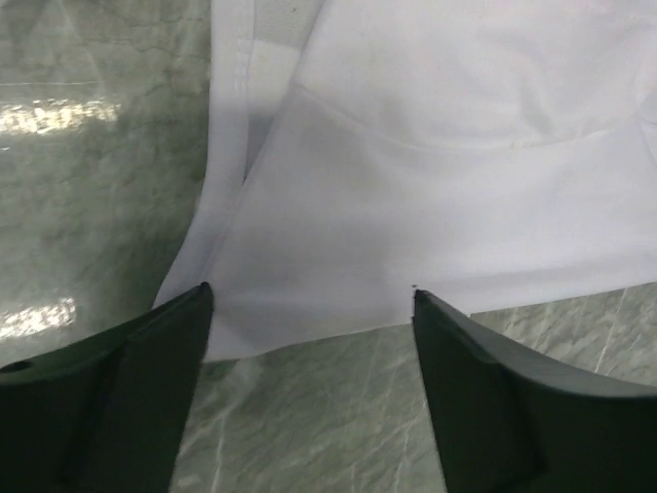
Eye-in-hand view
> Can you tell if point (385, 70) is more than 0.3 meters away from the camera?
nope
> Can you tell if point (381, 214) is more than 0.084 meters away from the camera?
yep
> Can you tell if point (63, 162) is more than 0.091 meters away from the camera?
yep
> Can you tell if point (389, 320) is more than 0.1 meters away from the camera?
yep
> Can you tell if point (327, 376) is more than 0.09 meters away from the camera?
yep
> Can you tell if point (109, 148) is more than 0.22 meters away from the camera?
nope
